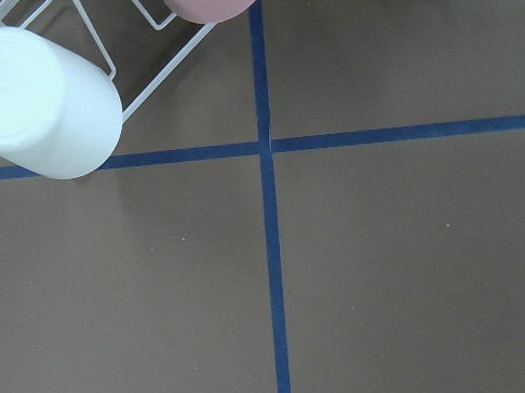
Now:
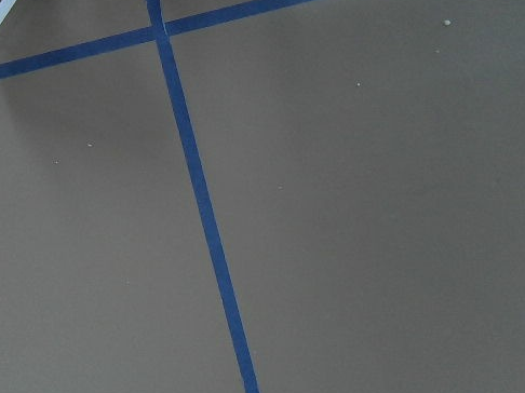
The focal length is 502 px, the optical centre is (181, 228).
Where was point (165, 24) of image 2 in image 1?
[271, 141]
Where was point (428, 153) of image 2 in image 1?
[509, 303]
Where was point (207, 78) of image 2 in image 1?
[302, 196]
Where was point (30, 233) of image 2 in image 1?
[118, 306]
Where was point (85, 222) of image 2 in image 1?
[167, 306]
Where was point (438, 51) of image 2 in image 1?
out of view
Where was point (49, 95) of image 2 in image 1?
[155, 189]
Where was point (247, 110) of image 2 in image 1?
[334, 232]
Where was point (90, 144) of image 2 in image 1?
[184, 237]
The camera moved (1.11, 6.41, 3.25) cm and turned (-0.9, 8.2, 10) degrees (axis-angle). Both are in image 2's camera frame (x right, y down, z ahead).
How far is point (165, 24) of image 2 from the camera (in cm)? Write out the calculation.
Same point in image 1: (271, 141)
Lens distortion: small
Corrected for the turn = (271, 141) rotated by (0.9, -8.2, -10) degrees = (182, 126)
Shift in y = 126 - 24 = 102 px
Pixels from centre = 126 - 228 = -102 px
Depth = (focal length × move down - pixels from centre × move ahead) / shift = (502 × 6.41 - (-102) × 3.25) / 102 = (3217.82 - (-331.5)) / 102 = 3549.32 / 102 = 34.8 cm
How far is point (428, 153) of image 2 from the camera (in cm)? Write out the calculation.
Same point in image 1: (509, 303)
Lens distortion: small
Corrected for the turn = (509, 303) rotated by (0.9, -8.2, -10) degrees = (421, 242)
Shift in y = 242 - 153 = 89 px
Pixels from centre = 242 - 228 = 14 px
Depth = (focal length × move down - pixels from centre × move ahead) / shift = (502 × 6.41 - 14 × 3.25) / 89 = (3217.82 - 45.5) / 89 = 3172.32 / 89 = 35.6 cm
